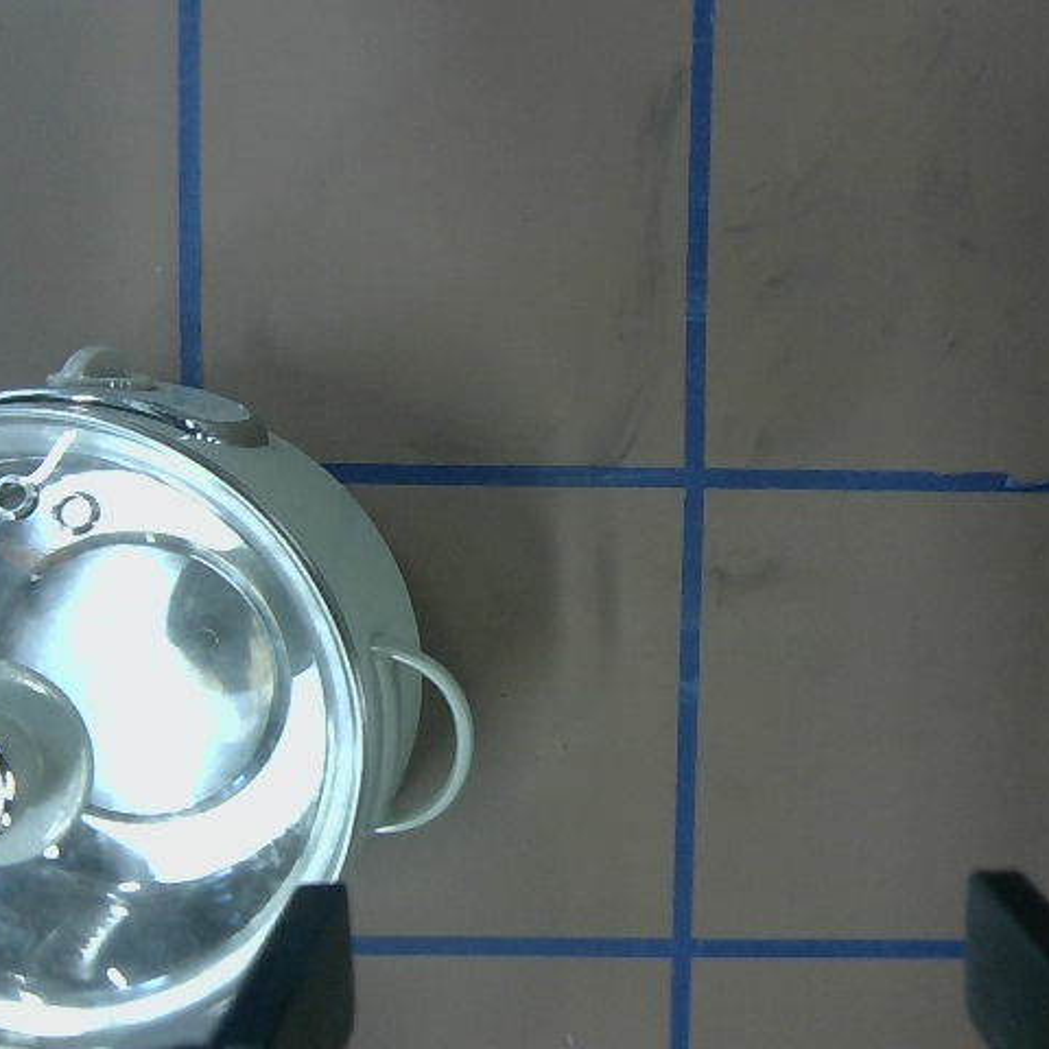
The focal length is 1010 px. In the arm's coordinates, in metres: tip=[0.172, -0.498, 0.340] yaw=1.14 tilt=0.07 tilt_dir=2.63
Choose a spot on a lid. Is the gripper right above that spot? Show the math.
Lid: pixel (116, 765)
Going straight down, the gripper lands at: (599, 624)
Gap right in the picture: about -0.208 m
Gap up in the picture: about -0.048 m
Picture right, in the arm's axes = (cos(yaw), sin(yaw)) = (cos(1.14), sin(1.14)) = (0.418, 0.909)
Picture up, in the arm's axes = (-sin(yaw), cos(yaw)) = (-0.909, 0.418)
Move = gap right * picture right + gap up * picture up = -0.208 * (0.418, 0.909) + (-0.048) * (-0.909, 0.418) = (-0.043, -0.209) m
Target = tip + move = (0.172, -0.498) + (-0.043, -0.209) = (0.129, -0.707) m
Distance to move = sqrt((-0.043)^2 + (-0.209)^2) = 0.213 m
Lined up (within 0.02 m)? 0.213 >= 0.02, so no
